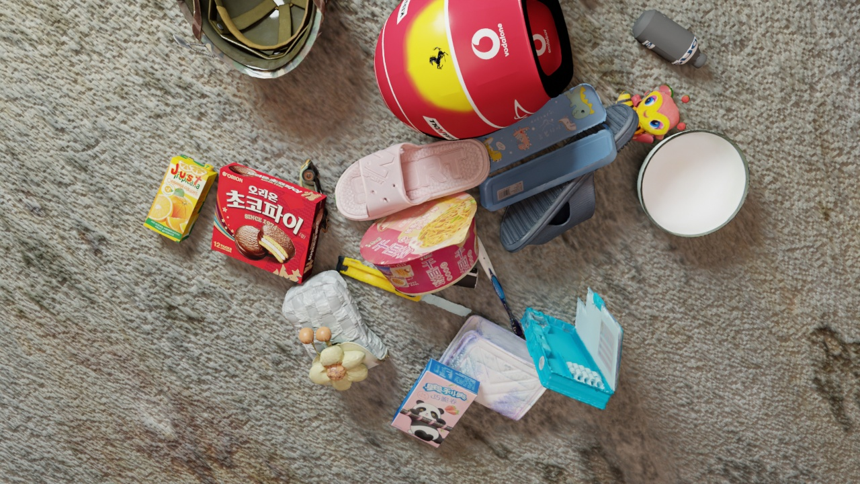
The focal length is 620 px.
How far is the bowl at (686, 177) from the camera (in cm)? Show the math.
Edge pixels: (637, 183), (748, 183)
Real size ≈ 16.3 cm
Size in pixels = 748 - 637 = 111 px
Depth = focal length × real size / size in pixels = 620 × 16.3 / 111 = 91.0 cm
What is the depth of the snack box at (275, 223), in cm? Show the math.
Edge pixels: (303, 167), (303, 281)
Real size ≈ 16.7 cm
Size in pixels = 281 - 167 = 114 px
Depth = focal length × real size / size in pixels = 620 × 16.7 / 114 = 90.8 cm
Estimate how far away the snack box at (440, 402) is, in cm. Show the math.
Edge pixels: (457, 371), (415, 437)
Real size ≈ 12.5 cm
Size in pixels = √((457 - 415)² + (437 - 371)²) = 78 px
Depth = focal length × real size / size in pixels = 620 × 12.5 / 78 = 99.4 cm
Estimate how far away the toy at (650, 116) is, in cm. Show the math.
Edge pixels: (626, 92), (648, 143)
Real size ≈ 8.0 cm
Size in pixels = √((648 - 626)² + (143 - 92)²) = 56 px
Depth = focal length × real size / size in pixels = 620 × 8.0 / 56 = 88.6 cm
